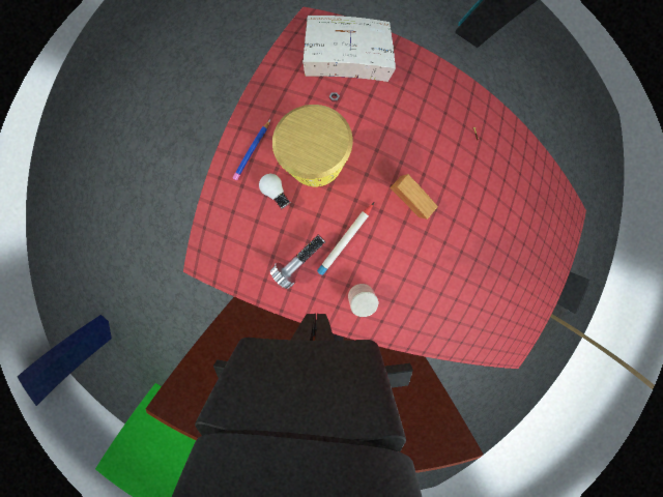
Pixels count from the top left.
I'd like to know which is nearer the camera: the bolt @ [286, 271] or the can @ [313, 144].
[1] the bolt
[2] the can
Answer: [2]
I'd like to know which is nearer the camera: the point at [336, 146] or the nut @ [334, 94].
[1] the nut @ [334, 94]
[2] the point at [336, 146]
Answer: [2]
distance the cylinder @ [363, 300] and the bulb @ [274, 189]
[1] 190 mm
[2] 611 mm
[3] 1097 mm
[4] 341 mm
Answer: [1]
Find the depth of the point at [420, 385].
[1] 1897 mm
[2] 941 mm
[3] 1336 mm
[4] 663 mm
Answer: [4]
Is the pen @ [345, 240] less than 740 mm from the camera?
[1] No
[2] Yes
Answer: [2]
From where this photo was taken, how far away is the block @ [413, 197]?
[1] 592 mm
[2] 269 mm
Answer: [2]
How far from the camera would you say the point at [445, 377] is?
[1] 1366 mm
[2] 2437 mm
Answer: [1]
